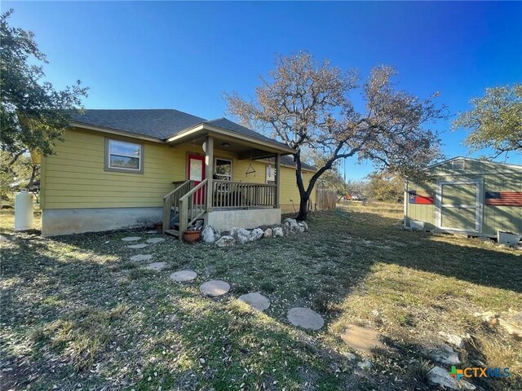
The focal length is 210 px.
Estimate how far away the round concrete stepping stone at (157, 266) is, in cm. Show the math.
Opposite edges: (146, 267), (166, 265)
Physical size ~ 37.2 cm
Apparent size = sqrt((166 - 146)**2 + (267 - 265)**2) = 20 px
Distance from the camera = focal length * physical size / apparent size = 210 * 37.2 / 20 = 390.6 cm
